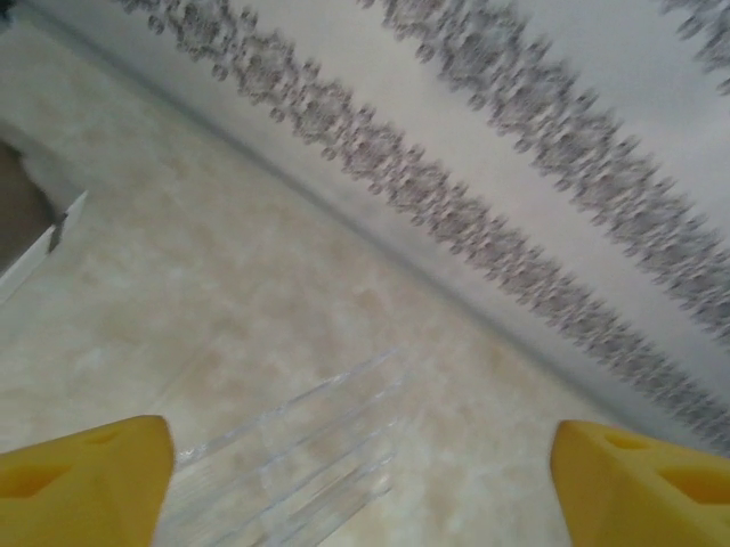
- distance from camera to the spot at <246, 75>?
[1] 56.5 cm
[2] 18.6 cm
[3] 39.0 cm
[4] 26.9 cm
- 3
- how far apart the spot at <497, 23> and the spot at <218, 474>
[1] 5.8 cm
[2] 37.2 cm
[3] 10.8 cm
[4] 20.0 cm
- 2
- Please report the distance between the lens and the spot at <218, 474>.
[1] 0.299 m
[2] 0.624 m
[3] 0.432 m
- 1
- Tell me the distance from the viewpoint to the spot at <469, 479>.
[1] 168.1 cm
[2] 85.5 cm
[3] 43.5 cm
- 3
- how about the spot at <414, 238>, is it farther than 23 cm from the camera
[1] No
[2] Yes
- 2
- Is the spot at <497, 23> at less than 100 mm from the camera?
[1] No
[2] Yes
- 1
